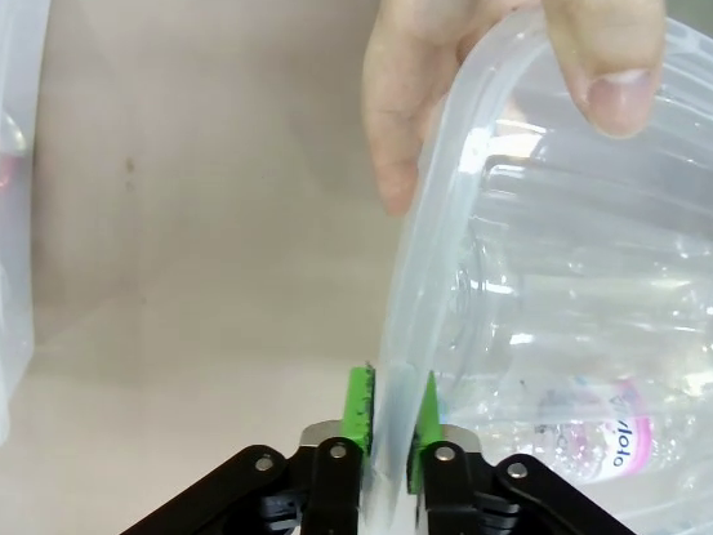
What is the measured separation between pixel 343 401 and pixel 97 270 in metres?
0.204

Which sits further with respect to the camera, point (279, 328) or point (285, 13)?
point (279, 328)

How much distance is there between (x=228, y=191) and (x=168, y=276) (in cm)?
7.1

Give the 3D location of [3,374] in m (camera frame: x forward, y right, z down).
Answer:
(0.208, -0.202, 0.058)

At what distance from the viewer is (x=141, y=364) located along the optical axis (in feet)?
1.021

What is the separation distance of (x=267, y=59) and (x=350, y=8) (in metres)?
0.061

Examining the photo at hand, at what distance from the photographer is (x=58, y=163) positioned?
0.261m

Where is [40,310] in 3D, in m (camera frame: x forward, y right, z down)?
(0.286, -0.231, 0.029)

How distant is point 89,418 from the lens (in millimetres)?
317

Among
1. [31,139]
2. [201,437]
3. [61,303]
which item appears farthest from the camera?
[201,437]

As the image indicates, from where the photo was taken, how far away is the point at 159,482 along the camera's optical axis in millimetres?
345

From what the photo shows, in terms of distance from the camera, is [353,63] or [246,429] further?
[246,429]

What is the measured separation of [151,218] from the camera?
0.284 metres

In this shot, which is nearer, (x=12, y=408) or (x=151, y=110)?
(x=151, y=110)

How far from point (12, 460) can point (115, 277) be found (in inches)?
8.91

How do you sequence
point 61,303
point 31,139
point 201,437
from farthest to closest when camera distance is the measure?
point 201,437
point 61,303
point 31,139

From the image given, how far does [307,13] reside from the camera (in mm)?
261

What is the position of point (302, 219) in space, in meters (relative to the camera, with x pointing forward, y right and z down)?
(0.301, -0.035, -0.031)

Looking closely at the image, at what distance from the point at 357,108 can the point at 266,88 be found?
5.9 cm

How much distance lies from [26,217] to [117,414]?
0.165 meters

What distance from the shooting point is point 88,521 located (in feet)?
1.144

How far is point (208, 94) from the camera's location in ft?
0.876

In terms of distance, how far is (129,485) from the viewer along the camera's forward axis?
1.121 feet
